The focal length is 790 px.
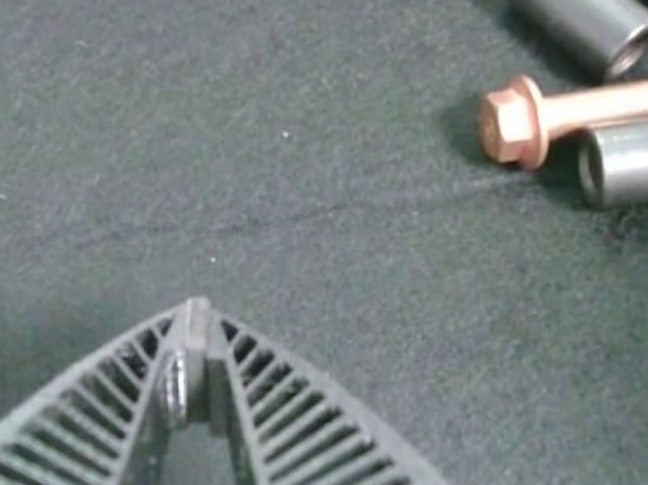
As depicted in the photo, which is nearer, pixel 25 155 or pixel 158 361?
pixel 158 361

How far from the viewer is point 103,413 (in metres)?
0.098

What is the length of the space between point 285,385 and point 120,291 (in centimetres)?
7.4

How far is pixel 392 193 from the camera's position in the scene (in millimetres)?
178

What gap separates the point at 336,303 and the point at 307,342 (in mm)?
10

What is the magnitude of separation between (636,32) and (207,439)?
126 mm

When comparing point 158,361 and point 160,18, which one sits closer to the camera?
point 158,361

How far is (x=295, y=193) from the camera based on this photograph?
179 mm

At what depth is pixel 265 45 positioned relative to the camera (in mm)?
195

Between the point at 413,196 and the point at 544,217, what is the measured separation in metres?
0.028

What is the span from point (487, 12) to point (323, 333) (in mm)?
91

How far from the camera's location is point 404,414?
0.158 m

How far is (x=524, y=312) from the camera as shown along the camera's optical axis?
0.166m

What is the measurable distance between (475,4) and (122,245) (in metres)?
0.104

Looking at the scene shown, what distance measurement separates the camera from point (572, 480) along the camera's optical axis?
153 mm

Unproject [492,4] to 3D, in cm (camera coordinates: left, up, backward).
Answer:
(-4.1, 5.9, -19.7)

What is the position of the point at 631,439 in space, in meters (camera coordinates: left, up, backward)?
(-0.057, -0.037, -0.156)

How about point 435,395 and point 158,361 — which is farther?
point 435,395

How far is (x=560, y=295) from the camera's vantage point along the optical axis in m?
0.167

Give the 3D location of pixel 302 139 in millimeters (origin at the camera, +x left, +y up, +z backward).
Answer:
(5, 24, -184)

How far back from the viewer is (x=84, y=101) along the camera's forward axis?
19.1 centimetres
